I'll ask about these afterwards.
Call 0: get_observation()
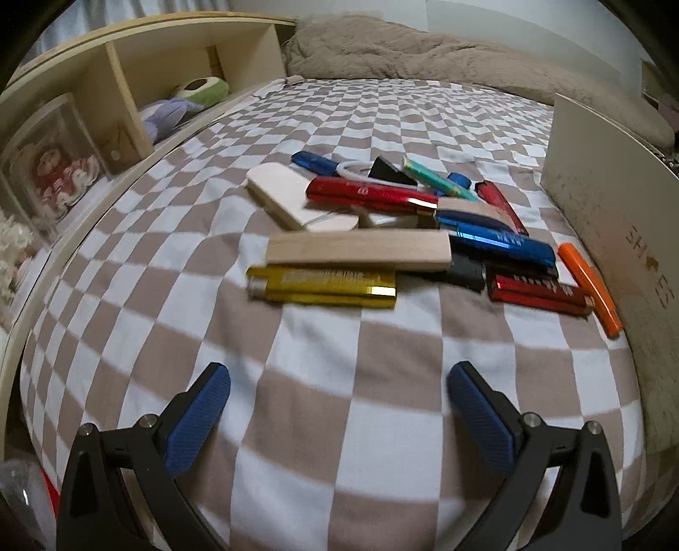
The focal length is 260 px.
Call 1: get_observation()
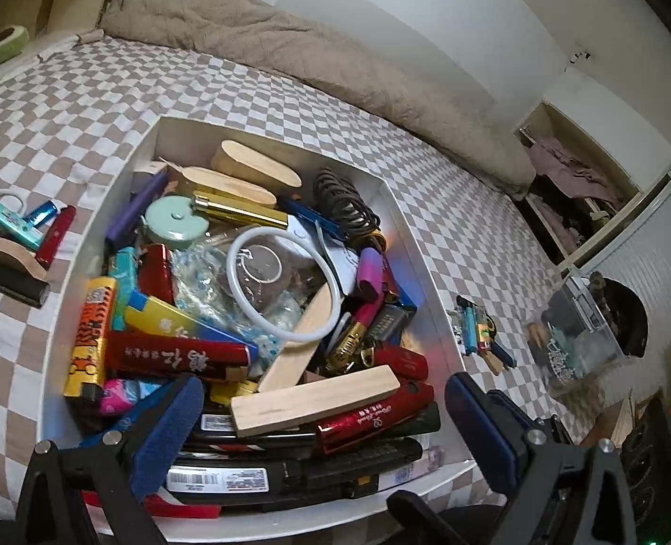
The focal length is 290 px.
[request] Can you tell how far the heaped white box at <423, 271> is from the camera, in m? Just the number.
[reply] 0.260
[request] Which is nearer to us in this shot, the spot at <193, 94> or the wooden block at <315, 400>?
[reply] wooden block at <315, 400>
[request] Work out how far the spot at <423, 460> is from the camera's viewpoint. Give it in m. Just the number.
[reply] 0.165
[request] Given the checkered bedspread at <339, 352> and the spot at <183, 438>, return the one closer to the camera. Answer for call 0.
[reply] spot at <183, 438>
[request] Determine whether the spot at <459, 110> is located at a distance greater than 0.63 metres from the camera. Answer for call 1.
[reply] yes
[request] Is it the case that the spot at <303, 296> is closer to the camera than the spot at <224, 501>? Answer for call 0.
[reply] no
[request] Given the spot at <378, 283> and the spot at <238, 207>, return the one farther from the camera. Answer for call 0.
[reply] spot at <238, 207>
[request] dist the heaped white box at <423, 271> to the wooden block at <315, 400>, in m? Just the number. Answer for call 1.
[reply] 0.167
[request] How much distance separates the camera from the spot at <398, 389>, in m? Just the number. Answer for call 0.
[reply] 0.099
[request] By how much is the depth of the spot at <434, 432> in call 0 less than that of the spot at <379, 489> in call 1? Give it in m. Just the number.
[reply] 0.058
